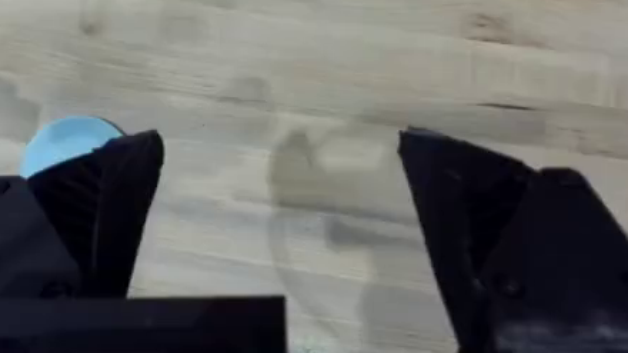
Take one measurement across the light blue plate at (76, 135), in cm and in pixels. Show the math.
True size ≈ 9.0 cm
Edge pixels: (23, 156), (108, 122)
Apparent size = √((108 - 23)² + (156 - 122)²) = 92 px
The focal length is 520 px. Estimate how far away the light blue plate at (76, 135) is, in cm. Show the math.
Distance = focal length · true size / apparent size = 520 · 9.0 / 92 = 50.9 cm
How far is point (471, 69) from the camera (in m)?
0.490
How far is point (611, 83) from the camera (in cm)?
48.2
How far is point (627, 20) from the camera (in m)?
0.484
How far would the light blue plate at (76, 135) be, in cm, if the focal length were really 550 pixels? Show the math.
Distance = focal length · true size / apparent size = 550 · 9.0 / 92 = 53.8 cm
